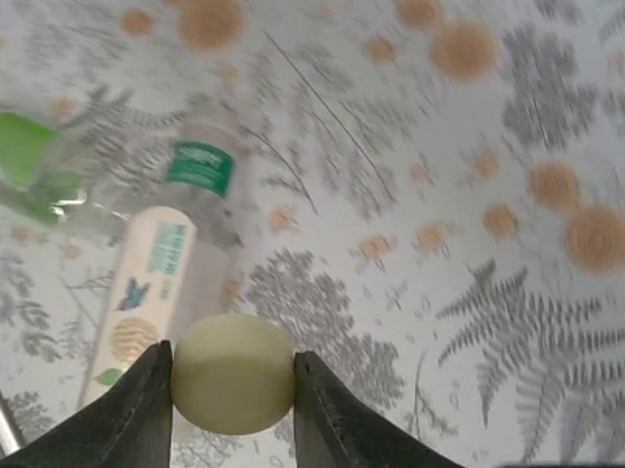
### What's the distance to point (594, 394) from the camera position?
Seen from the camera, point (594, 394) lies at a depth of 36.5 centimeters.

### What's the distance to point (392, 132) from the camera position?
Seen from the camera, point (392, 132) lies at a depth of 41.2 centimeters.

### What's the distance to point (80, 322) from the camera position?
Seen from the camera, point (80, 322) lies at a depth of 38.9 centimeters.

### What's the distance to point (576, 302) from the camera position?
Seen from the camera, point (576, 302) lies at a depth of 37.9 centimeters.

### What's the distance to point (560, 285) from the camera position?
Seen from the camera, point (560, 285) lies at a depth of 38.2 centimeters.

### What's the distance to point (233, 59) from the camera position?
Seen from the camera, point (233, 59) lies at a depth of 43.1 centimeters.

